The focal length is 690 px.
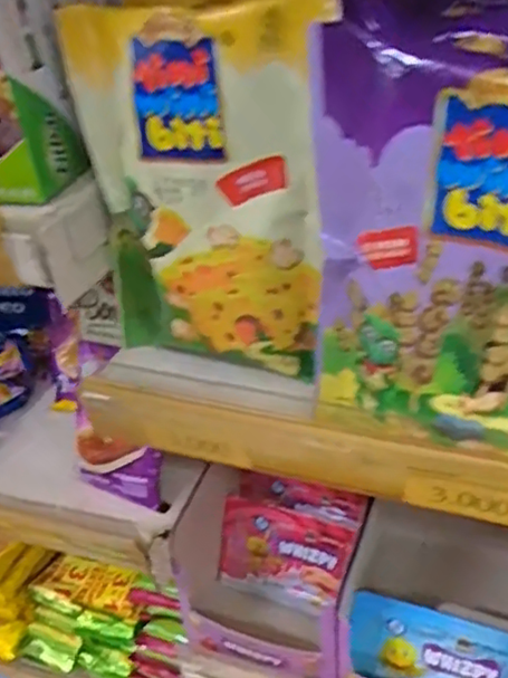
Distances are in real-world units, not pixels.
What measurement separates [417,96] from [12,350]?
1.273ft

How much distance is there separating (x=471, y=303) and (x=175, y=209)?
0.413 feet

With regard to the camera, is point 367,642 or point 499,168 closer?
point 499,168

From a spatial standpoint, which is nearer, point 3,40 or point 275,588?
point 3,40

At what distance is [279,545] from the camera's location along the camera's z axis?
49.2 cm

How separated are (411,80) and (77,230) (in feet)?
0.505

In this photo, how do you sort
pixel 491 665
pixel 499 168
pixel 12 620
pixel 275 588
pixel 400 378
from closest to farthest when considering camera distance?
pixel 499 168 < pixel 400 378 < pixel 491 665 < pixel 275 588 < pixel 12 620

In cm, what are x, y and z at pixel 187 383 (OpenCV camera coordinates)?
(-2.8, 1.9, 29.2)

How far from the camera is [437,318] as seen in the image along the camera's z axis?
236mm

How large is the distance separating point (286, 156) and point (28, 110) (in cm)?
10.6

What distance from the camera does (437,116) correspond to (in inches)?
8.20

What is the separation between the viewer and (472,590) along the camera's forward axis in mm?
494

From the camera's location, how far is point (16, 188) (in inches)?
11.63

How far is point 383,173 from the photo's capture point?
0.732 feet

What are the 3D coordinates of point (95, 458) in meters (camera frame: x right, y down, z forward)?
(-0.096, 0.073, 0.423)

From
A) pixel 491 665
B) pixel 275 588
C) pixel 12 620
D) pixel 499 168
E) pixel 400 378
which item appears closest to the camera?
pixel 499 168

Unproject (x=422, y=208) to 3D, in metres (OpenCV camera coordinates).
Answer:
(0.054, -0.042, 0.223)

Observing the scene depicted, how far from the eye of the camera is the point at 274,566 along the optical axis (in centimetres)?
49.7

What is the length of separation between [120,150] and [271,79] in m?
0.074

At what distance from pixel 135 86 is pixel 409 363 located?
0.486 ft

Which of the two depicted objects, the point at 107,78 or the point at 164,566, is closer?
the point at 107,78

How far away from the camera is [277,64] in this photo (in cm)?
25.2

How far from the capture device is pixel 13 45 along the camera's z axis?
27.7 cm
